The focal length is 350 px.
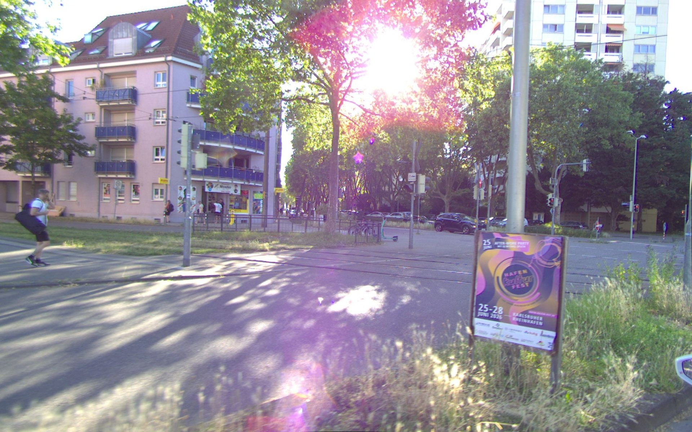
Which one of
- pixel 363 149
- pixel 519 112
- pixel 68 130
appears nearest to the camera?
pixel 519 112

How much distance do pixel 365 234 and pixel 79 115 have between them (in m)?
27.8

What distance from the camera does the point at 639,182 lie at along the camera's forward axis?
40529 mm

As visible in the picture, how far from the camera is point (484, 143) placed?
34.5m

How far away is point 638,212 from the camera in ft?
179

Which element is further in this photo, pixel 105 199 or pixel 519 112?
pixel 105 199

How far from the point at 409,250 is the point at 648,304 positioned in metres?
8.32

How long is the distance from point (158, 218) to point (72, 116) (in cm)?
1185

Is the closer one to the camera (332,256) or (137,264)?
(137,264)

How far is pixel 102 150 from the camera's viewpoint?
95.5 ft

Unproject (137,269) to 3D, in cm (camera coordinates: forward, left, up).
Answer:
(762, 454, -104)

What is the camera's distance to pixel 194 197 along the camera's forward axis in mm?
28412

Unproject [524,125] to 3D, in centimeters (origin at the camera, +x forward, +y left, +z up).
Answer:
(291, -144, 74)

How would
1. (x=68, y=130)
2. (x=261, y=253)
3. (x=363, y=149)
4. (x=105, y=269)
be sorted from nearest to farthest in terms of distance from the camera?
(x=105, y=269), (x=261, y=253), (x=363, y=149), (x=68, y=130)

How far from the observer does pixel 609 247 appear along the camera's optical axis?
55.9ft

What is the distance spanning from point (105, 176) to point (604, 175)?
52482 mm

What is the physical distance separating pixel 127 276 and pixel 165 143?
75.5ft

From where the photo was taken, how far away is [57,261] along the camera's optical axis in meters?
8.50

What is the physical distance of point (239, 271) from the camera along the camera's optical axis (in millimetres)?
8031

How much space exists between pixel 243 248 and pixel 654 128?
2065 inches

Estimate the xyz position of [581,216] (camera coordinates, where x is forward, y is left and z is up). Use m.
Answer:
(55.74, -36.51, 0.26)

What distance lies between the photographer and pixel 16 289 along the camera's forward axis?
5892mm

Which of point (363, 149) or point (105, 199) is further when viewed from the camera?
point (105, 199)
